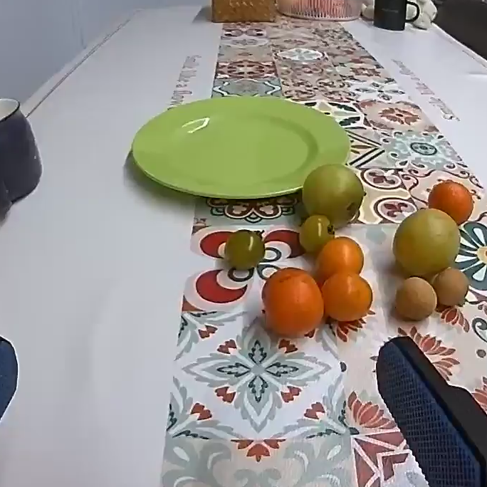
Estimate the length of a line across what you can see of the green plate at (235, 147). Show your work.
Real size ≈ 21.3 cm
Opposite edges: (132, 147), (348, 147)
Apparent size = 348 - 132 = 216 px
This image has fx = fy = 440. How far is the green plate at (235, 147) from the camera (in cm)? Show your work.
Depth = focal length · real size / apparent size = 440 · 21.3 / 216 = 43.4 cm
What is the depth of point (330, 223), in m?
0.307
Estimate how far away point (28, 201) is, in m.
0.404
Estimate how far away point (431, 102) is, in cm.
54.7
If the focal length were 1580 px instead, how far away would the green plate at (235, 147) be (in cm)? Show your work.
Depth = focal length · real size / apparent size = 1580 · 21.3 / 216 = 155.8 cm
